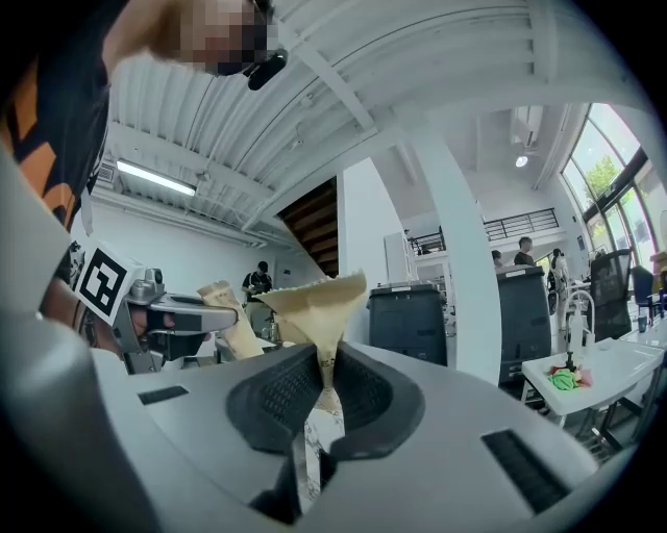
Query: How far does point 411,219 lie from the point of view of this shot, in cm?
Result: 637 cm
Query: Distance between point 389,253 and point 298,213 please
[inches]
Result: 63 in
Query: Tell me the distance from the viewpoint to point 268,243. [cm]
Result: 354 cm
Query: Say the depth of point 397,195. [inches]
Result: 239 in
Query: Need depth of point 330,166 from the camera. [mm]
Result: 1582 mm
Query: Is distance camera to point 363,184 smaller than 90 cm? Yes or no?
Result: No
